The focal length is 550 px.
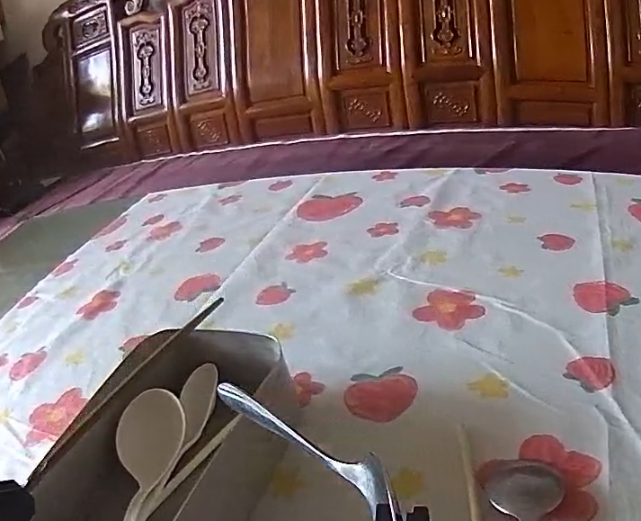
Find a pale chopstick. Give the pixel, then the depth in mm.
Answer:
(472, 492), 269 mm

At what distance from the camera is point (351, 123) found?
142.4 cm

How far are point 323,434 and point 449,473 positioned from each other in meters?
0.089

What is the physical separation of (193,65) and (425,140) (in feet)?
2.576

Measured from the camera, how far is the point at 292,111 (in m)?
1.479

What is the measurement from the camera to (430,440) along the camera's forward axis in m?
0.314

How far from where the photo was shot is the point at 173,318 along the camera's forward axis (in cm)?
51.9

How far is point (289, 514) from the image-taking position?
11.35 inches

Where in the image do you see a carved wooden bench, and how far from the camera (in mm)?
(539, 15), 1144 mm

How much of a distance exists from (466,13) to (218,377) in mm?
1152

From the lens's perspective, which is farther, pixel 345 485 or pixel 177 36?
pixel 177 36

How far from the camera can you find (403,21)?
1.286 m

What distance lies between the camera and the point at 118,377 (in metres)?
0.362

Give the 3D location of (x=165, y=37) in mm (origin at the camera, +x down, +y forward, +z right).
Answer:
(-710, 1592, -490)

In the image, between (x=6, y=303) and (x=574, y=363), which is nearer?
(x=574, y=363)

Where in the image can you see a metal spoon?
(297, 434)

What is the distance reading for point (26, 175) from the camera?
1.849 metres

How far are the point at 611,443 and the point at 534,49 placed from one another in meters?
1.128

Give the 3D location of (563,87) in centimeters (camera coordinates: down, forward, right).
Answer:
(-42.8, 116.6, 53.9)

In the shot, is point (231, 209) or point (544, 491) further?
point (231, 209)
